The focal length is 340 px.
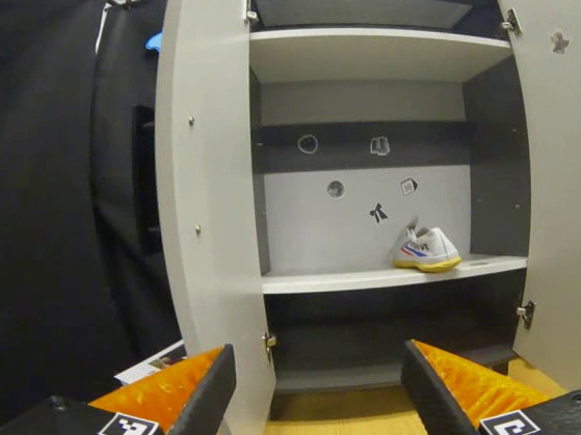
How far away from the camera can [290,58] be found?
0.54m

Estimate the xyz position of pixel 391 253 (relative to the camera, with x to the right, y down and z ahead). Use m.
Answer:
(0.209, 0.088, 0.667)

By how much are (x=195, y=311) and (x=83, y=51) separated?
3.553ft

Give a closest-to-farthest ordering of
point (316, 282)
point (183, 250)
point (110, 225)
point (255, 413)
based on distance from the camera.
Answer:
point (183, 250)
point (255, 413)
point (316, 282)
point (110, 225)

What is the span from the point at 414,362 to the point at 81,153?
3.471ft

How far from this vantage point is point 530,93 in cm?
40.9

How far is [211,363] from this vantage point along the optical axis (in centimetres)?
13.9

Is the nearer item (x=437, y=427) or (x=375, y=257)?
(x=437, y=427)

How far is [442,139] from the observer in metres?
0.64

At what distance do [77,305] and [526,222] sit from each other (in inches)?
44.04

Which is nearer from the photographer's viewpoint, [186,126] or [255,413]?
[186,126]

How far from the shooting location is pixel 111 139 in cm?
89.9

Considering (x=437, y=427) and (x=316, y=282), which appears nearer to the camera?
(x=437, y=427)

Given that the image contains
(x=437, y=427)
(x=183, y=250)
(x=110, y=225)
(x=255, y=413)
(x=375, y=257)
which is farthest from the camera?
(x=110, y=225)

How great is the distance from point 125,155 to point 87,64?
39.6 cm

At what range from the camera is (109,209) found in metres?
0.92

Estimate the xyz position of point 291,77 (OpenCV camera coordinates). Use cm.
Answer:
(-0.4, -32.5, 62.5)

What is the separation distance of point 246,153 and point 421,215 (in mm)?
408

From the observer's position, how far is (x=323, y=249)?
67.3 centimetres

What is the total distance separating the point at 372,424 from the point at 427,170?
1.916 feet

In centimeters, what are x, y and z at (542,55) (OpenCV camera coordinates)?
(38.8, -29.2, 35.1)

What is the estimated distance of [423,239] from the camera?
48.6 centimetres

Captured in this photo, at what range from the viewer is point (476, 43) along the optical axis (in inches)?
16.94
